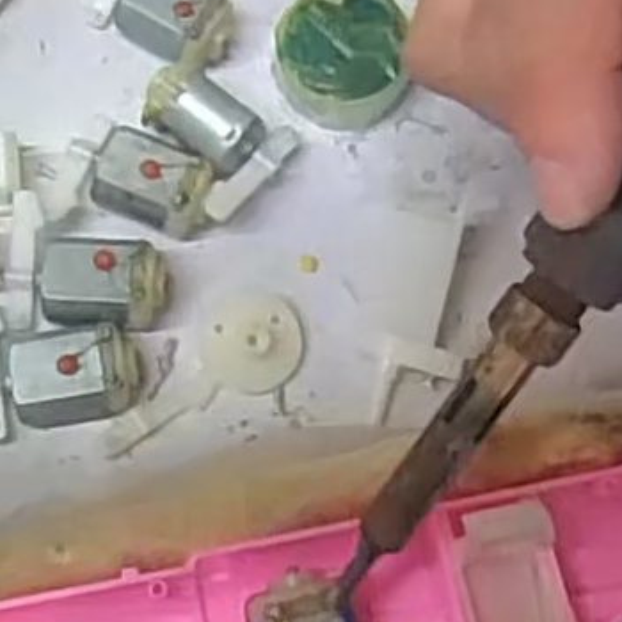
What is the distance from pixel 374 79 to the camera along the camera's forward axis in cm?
28.1

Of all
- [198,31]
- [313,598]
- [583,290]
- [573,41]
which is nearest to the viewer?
[573,41]

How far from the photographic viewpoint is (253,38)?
0.296 m

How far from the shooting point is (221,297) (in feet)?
0.917

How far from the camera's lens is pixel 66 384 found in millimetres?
254

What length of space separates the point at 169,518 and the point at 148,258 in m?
0.062

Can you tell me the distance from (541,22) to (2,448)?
0.155 meters

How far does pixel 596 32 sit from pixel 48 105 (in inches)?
6.24

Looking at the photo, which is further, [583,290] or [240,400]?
[240,400]

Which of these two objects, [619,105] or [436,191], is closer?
[619,105]

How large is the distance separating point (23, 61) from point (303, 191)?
0.254ft

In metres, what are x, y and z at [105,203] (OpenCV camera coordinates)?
(-0.048, -0.025, 0.275)

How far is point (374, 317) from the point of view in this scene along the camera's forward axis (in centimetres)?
27.7

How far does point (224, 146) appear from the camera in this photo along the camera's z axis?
0.273 meters

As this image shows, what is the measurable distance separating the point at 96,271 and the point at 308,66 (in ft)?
0.231

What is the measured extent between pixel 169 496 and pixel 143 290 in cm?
5.0

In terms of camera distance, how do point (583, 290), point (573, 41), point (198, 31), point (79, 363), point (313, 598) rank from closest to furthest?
point (573, 41)
point (583, 290)
point (313, 598)
point (79, 363)
point (198, 31)

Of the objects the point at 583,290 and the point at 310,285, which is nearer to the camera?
the point at 583,290

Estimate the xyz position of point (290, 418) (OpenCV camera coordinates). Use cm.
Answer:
(-0.5, 2.4, 27.3)

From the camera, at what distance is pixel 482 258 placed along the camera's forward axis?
0.948 feet

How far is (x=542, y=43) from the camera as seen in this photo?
16.7 centimetres

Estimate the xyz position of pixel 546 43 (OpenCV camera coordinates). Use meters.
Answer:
(0.032, -0.037, 0.167)

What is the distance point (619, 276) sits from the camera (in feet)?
0.616
